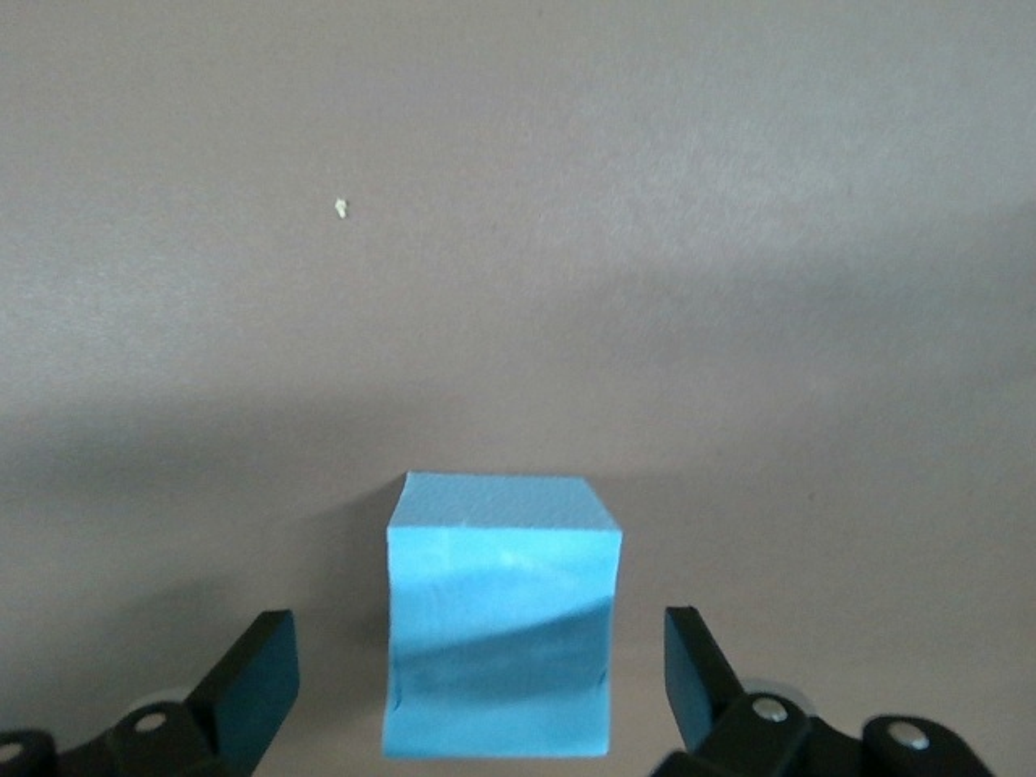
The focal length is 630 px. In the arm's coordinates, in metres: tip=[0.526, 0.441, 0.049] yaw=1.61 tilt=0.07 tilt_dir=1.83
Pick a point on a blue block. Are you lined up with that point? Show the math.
Blue block: at (501, 615)
Where the gripper would land: (480, 619)
Error right in the image ~ 0.004 m
Error up in the image ~ 0.007 m
Image right, in the arm's axes = (cos(yaw), sin(yaw)) = (cos(1.61), sin(1.61)) = (-0.039, 0.999)
Image up, in the arm's axes = (-sin(yaw), cos(yaw)) = (-0.999, -0.039)
Move = error right * image right + error up * image up = 0.004 * (-0.039, 0.999) + 0.007 * (-0.999, -0.039) = (-0.007, 0.004) m
Target = tip + move = (0.526, 0.441) + (-0.007, 0.004) = (0.519, 0.445) m
Distance to move = sqrt((-0.007)**2 + 0.004**2) = 0.008 m
Lined up (within 0.02 m)? 0.008 < 0.02, so yes
